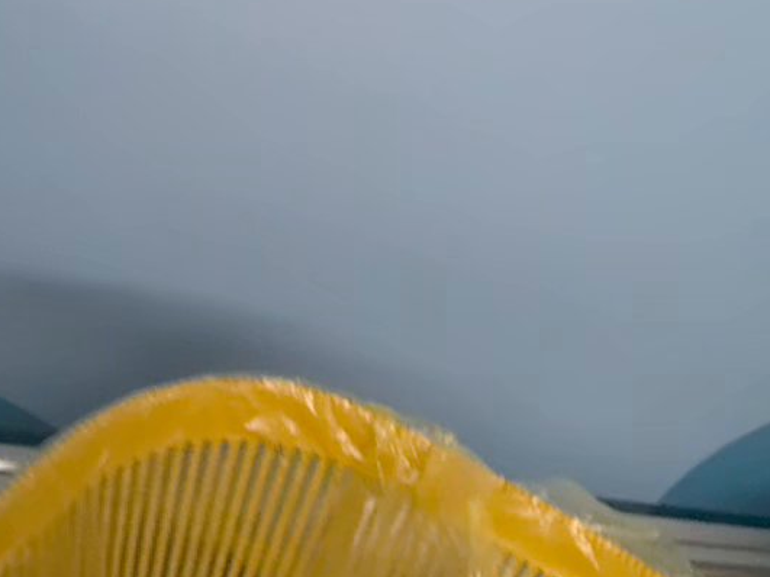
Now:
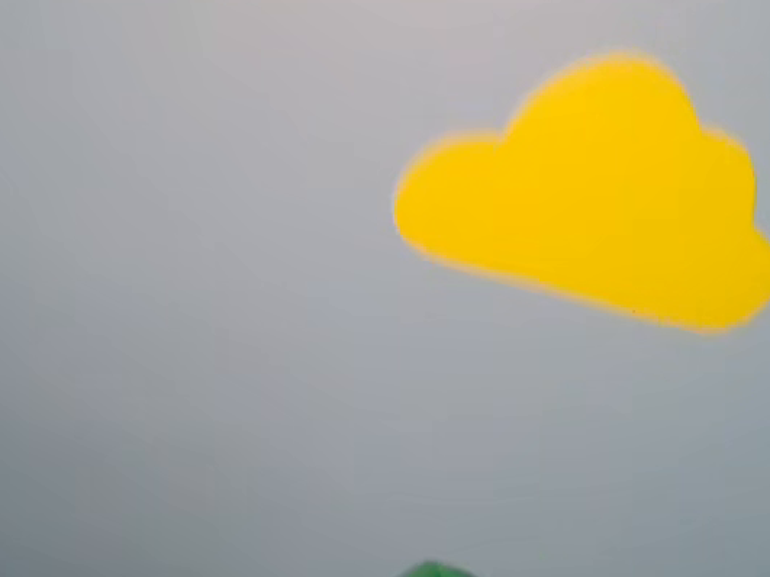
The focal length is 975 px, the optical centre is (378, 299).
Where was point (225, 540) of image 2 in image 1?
[276, 98]
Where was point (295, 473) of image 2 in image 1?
[367, 10]
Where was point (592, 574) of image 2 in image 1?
[753, 185]
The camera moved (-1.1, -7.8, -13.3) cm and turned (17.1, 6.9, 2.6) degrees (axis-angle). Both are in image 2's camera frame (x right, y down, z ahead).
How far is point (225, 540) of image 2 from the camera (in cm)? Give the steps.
In image 1: (276, 98)
Lens distortion: small, but non-square pixels can throw off triangulation
Depth by eye ≈ 55.9 cm
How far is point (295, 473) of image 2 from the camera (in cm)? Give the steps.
In image 1: (367, 10)
Lens distortion: small, but non-square pixels can throw off triangulation
Depth by eye ≈ 55.2 cm
